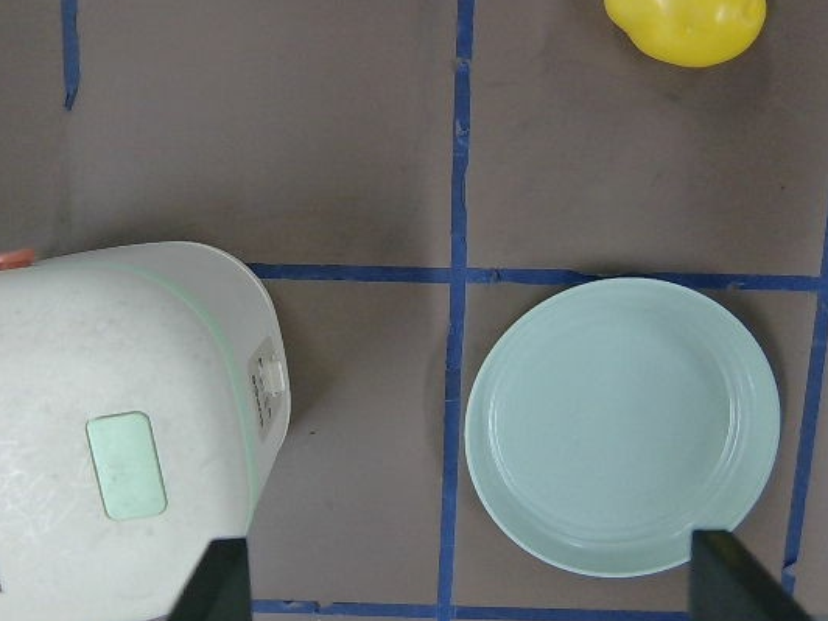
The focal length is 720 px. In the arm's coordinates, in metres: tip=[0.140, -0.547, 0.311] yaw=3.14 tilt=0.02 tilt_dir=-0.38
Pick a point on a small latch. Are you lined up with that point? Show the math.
Small latch: pixel (270, 382)
Spot straight below the gripper: (437, 323)
Offset right in the image ≈ -0.095 m
Offset up in the image ≈ -0.018 m
Image right, in the arm's axes = (cos(yaw), sin(yaw)) = (cos(3.14), sin(3.14)) = (-1.000, 0.002)
Image up, in the arm's axes = (-sin(yaw), cos(yaw)) = (-0.002, -1.000)
Move = offset right × image right + offset up × image up = -0.095 × (-1.000, 0.002) + (-0.018) × (-0.002, -1.000) = (0.095, 0.018) m
New position = tip + move = (0.140, -0.547) + (0.095, 0.018) = (0.235, -0.529) m
Distance to move = √(0.095² + 0.018²) = 0.097 m
Lined up (within 0.02 m)? 0.097 ≥ 0.02, so no
